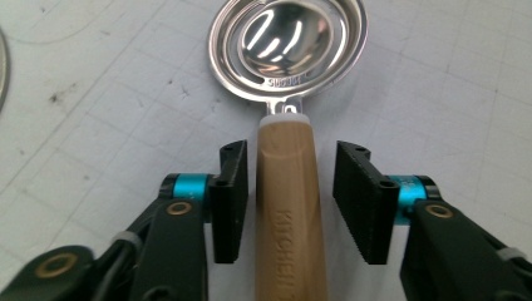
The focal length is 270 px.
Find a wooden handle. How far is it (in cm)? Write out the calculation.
Pixel: (290, 277)
Endpoints: (257, 207), (319, 207)
Size in pixels = 319 - 257 = 62 px
Real size: about 1.9 cm
Distance from the camera = focal length * real size / size in pixels = 270 * 1.9 / 62 = 8.3 cm
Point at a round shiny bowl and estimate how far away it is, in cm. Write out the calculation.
Pixel: (286, 43)
Endpoints: (208, 51), (360, 51)
Size in pixels = 360 - 208 = 152 px
Real size: about 7.1 cm
Distance from the camera = focal length * real size / size in pixels = 270 * 7.1 / 152 = 12.6 cm
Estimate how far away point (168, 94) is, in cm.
12.8
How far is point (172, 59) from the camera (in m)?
0.136
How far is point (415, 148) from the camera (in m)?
0.121
